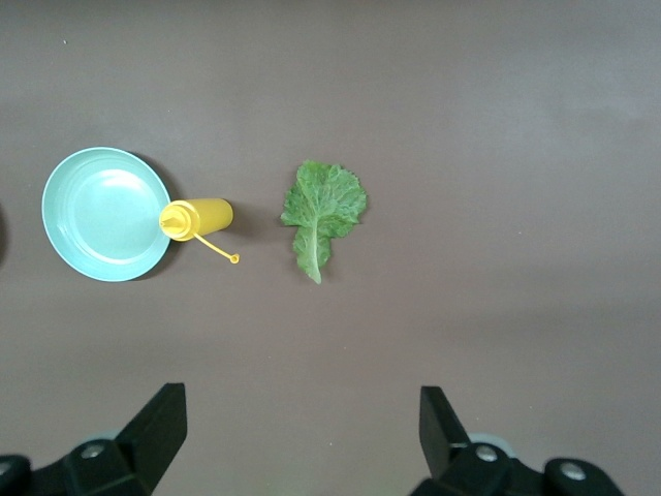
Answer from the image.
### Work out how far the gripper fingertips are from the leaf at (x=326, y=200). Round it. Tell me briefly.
The leaf at (x=326, y=200) lies roughly 0.43 meters from the fingertips.

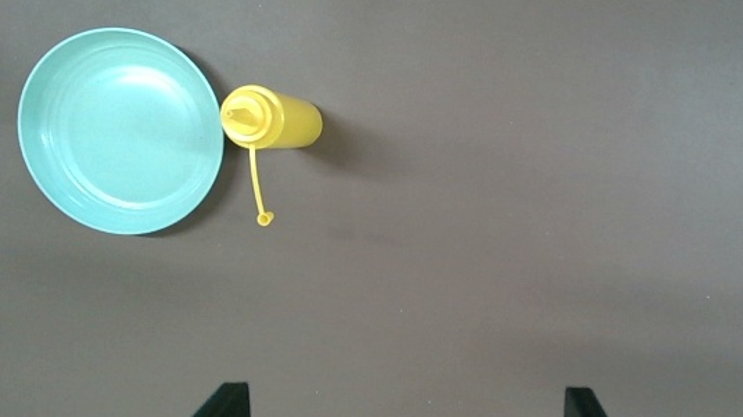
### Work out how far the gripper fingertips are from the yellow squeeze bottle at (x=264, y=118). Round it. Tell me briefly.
The yellow squeeze bottle at (x=264, y=118) lies roughly 0.29 meters from the fingertips.

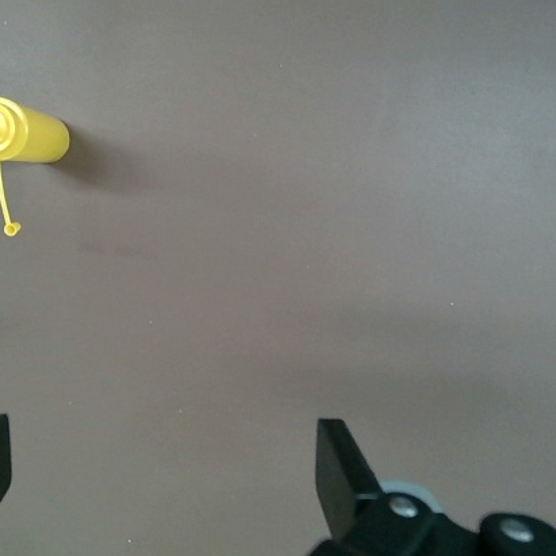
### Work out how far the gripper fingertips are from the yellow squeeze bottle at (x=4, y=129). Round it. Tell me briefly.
The yellow squeeze bottle at (x=4, y=129) lies roughly 0.29 meters from the fingertips.

